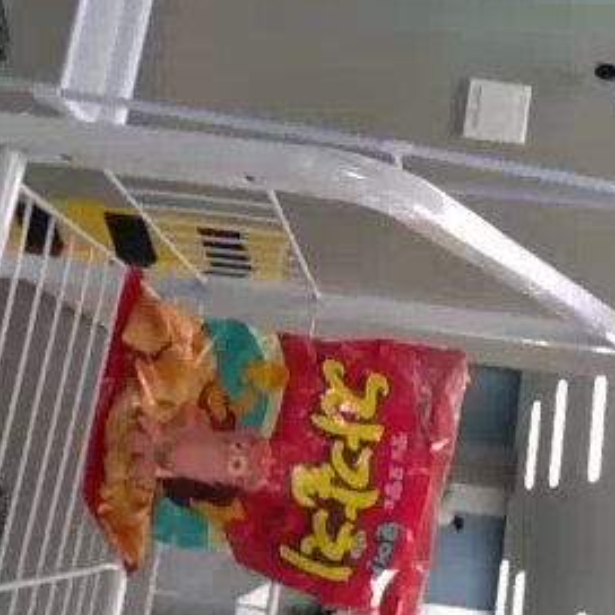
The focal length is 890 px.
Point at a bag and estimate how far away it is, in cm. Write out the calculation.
Position in the image: (290, 451)
Endpoints: (96, 413), (438, 498)
Size in the image = sqrt((438 - 96)**2 + (498 - 413)**2) = 352 px
Actual size ~ 20.3 cm
Depth = focal length * actual size / size in the image = 890 * 20.3 / 352 = 51.3 cm
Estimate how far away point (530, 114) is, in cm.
168.2
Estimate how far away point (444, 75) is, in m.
1.716
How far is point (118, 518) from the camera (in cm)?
48.9
